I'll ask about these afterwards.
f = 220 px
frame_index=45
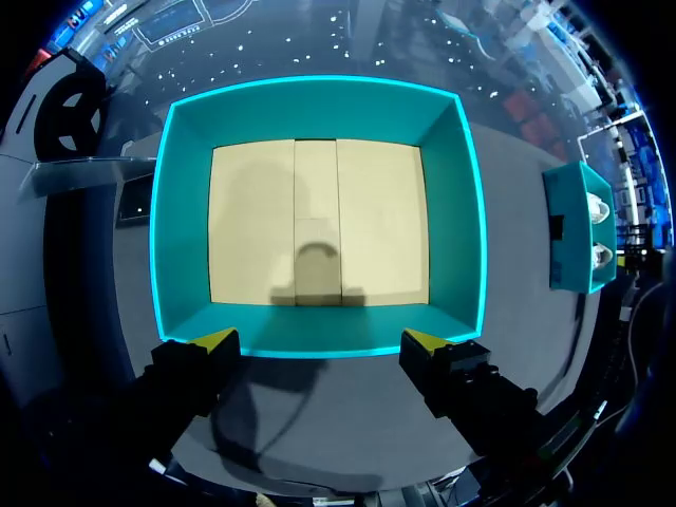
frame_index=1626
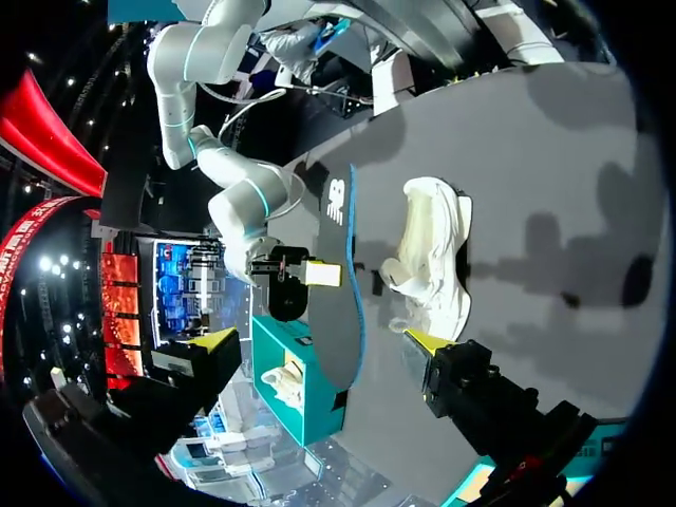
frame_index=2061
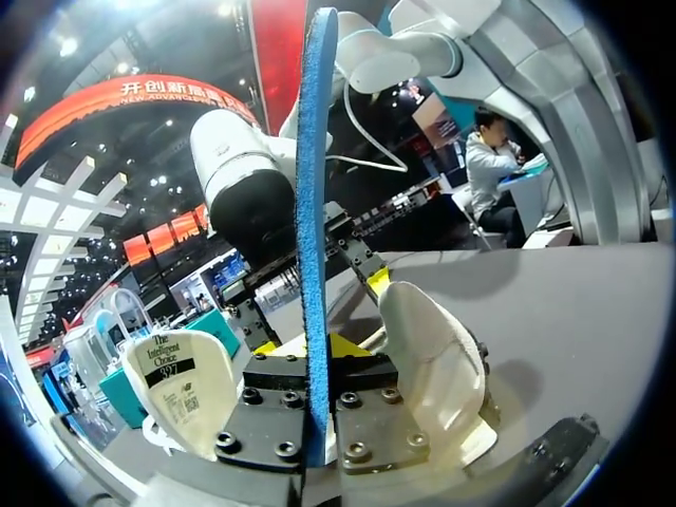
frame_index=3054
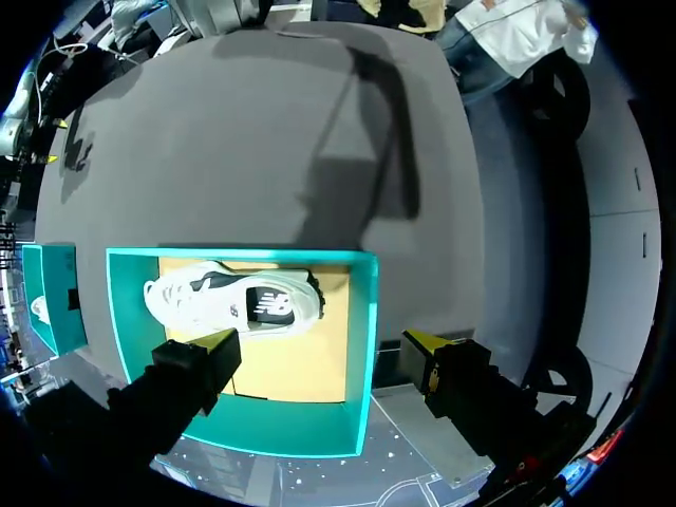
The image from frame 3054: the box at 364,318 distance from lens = 247 millimeters.
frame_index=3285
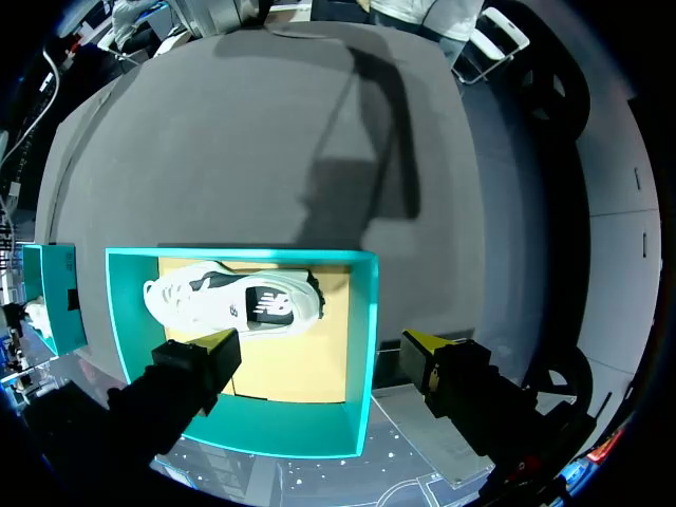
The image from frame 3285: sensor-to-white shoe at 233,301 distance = 250 millimeters.
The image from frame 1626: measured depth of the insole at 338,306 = 230 millimeters.
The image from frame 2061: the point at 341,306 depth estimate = 536 millimeters.
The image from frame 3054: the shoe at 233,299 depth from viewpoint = 251 millimeters.
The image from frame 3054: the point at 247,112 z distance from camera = 348 millimeters.
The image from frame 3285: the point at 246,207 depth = 350 millimeters.
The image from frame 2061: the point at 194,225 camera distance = 5155 millimeters.
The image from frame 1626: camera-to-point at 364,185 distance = 532 millimeters.
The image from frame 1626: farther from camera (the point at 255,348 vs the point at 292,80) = The point at 292,80.
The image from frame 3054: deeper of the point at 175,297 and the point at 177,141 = The point at 177,141.
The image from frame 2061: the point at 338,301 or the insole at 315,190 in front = The insole at 315,190.
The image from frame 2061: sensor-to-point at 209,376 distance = 108 millimeters.
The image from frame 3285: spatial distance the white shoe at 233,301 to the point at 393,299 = 254 millimeters.
